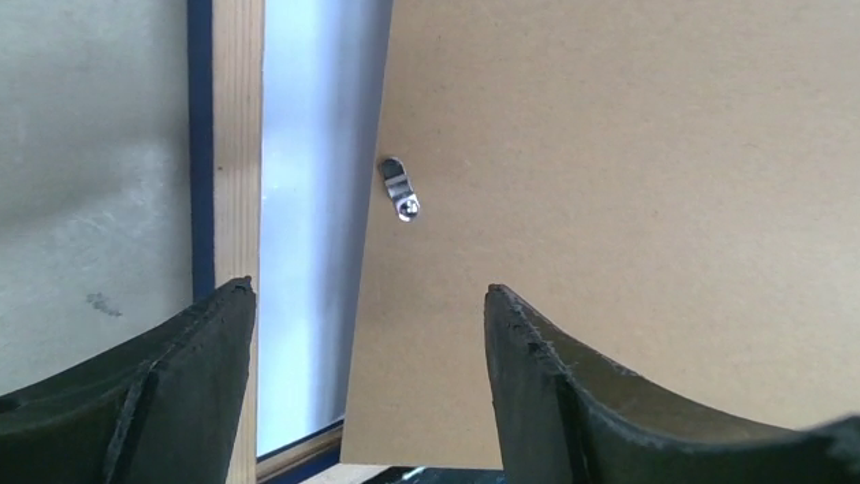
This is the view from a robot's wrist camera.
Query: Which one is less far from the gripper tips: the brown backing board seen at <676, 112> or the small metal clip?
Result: the small metal clip
